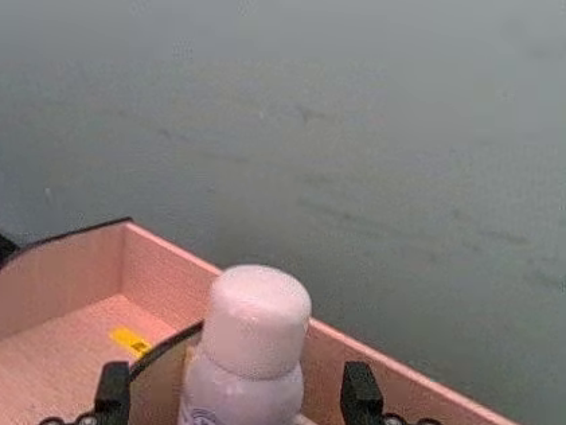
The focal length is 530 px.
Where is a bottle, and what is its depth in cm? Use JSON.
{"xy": [244, 388], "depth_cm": 17.8}
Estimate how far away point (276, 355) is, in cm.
17.5
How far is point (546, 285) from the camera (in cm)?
27.9
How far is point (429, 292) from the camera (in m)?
0.32
